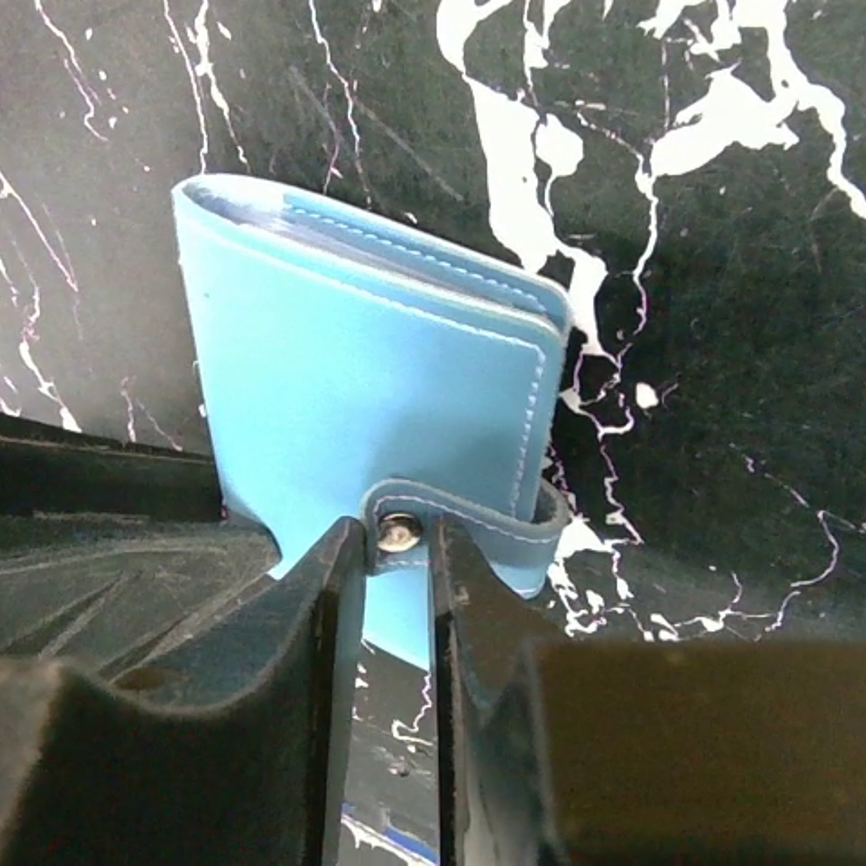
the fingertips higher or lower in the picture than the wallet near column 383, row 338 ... lower
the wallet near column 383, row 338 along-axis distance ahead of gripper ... 1.5 cm
